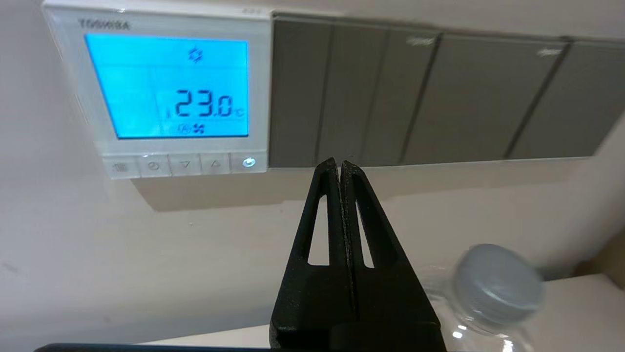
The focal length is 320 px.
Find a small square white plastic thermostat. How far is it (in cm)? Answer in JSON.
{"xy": [155, 90], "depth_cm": 14.8}
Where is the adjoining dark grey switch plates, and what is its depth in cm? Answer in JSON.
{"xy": [429, 98], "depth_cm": 18.3}
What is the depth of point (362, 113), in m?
0.18
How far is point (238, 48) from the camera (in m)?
0.14
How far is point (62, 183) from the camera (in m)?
0.19
